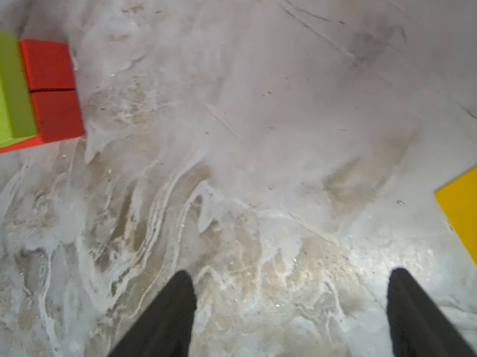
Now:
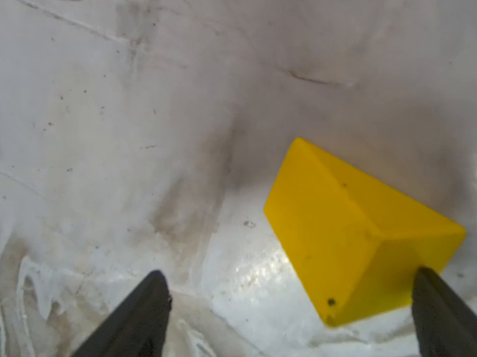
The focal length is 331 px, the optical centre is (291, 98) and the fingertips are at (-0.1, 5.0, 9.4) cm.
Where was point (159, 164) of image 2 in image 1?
[346, 143]
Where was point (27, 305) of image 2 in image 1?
[189, 217]
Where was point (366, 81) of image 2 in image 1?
out of view
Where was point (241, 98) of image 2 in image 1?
[426, 117]
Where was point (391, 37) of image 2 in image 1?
out of view
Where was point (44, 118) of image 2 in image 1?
[266, 87]
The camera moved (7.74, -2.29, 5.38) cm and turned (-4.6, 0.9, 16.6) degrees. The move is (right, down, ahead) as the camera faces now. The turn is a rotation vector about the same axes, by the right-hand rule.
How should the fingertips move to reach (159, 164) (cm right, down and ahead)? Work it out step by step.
Same point in image 1: (346, 143)
Lens distortion: small
Without the rotation = (346, 143) rotated by (4.6, -0.9, -16.6) degrees = (347, 100)
Parallax in x = 347 - 159 = 188 px
Pixels from centre = 347 - 291 = 56 px
Depth = (focal length * move right - pixels from centre * move ahead) / parallax = (331 * 7.74 - 56 * 5.38) / 188 = (2561.94 - 301.28) / 188 = 2260.66 / 188 = 12.0 cm
Right of the camera ~ -4.8 cm
Down from the camera ~ 2.2 cm
From the fingertips = (right, down, depth) - fingertips = (-4.8, 2.2, 12.0) - (-0.1, 5.0, 9.4) = (-4.7, -2.8, 2.6) cm
If I closed now, would that point be between the fingertips? no
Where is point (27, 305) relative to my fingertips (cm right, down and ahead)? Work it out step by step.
Same point in image 1: (189, 217)
Lens distortion: small
Without the rotation = (189, 217) rotated by (4.6, -0.9, -16.6) degrees = (220, 213)
Parallax in x = 220 - 27 = 193 px
Pixels from centre = 220 - 291 = -71 px
Depth = (focal length * move right - pixels from centre * move ahead) / parallax = (331 * 7.74 - (-71) * 5.38) / 193 = (2561.94 - (-381.98)) / 193 = 2943.92 / 193 = 15.3 cm
Right of the camera ~ -12.3 cm
Down from the camera ~ 9.0 cm
From the fingertips = (right, down, depth) - fingertips = (-12.3, 9.0, 15.3) - (-0.1, 5.0, 9.4) = (-12.2, 4.0, 5.9) cm
If I closed now, would that point be between the fingertips? no
